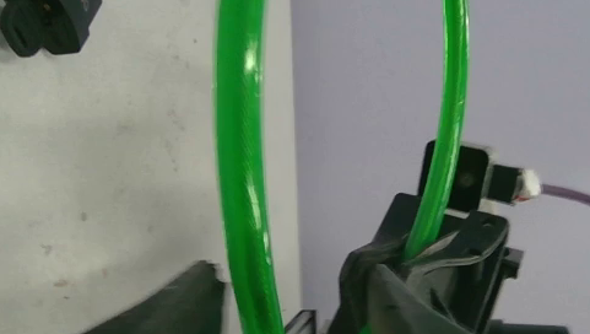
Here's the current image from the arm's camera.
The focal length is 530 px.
From where the picture was taken, the spot at pixel 588,122 is about 758 mm away.
Checking the spot at pixel 178,59 against the spot at pixel 466,305, the farther from the camera turns out to be the spot at pixel 178,59.
Depth-wise, the spot at pixel 339,134 exceeds the spot at pixel 130,187 by 450 mm.
Taking depth into account, the spot at pixel 588,122 and the spot at pixel 339,134 are 363 mm apart.
The Euclidean distance from the spot at pixel 466,305 to the spot at pixel 130,187 measures 248 mm.
